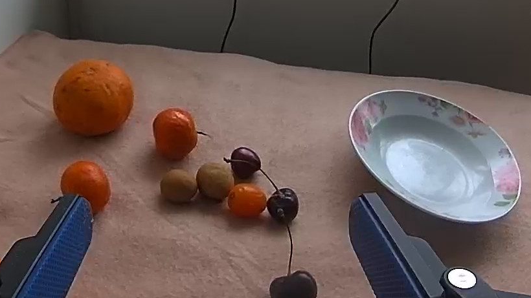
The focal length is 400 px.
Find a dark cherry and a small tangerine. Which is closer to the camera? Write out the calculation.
Dark cherry: at (293, 291), depth ≈ 20.7 cm
Small tangerine: at (84, 185), depth ≈ 25.3 cm
Compare the depths: 20.7 < 25.3
Closer to the camera: dark cherry
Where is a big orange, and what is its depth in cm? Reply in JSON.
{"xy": [90, 95], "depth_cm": 31.5}
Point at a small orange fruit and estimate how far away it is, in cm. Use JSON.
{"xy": [245, 199], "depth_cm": 27.3}
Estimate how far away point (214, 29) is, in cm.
60.6
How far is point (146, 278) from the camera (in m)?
0.227
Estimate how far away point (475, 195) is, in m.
0.294
